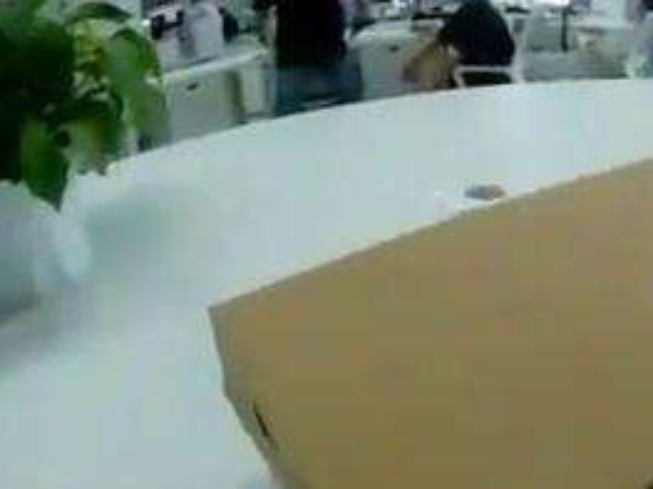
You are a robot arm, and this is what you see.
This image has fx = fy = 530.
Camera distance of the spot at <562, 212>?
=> about 200 millimetres
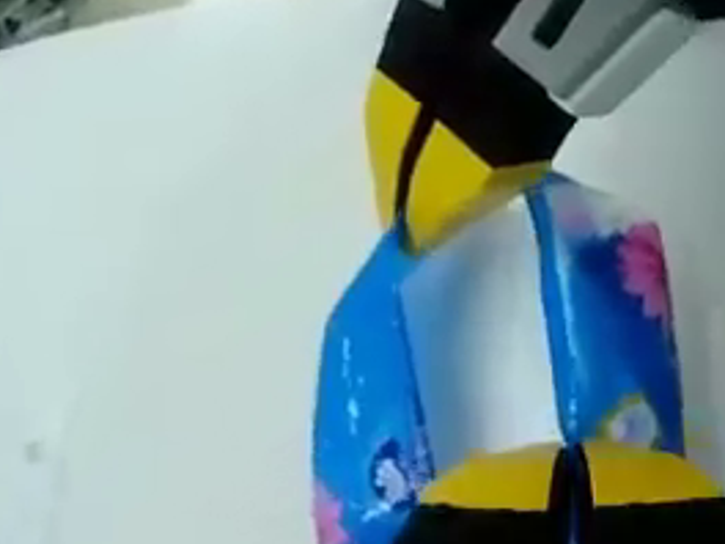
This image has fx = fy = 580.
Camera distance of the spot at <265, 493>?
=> about 289 millimetres
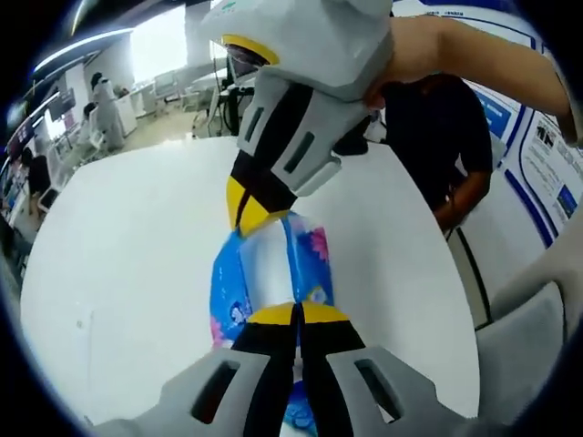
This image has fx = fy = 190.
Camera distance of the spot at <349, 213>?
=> about 282 millimetres
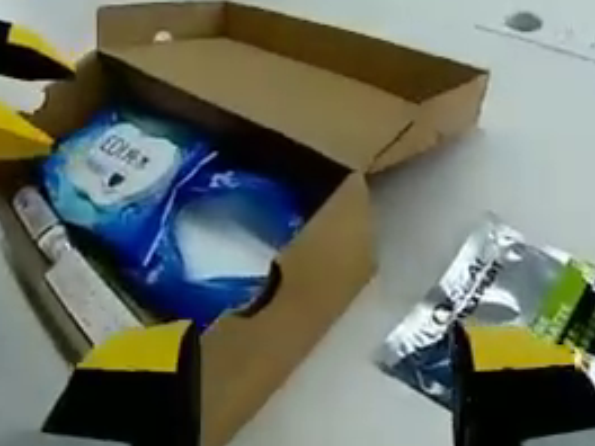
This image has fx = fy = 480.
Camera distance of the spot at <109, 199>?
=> about 328 millimetres
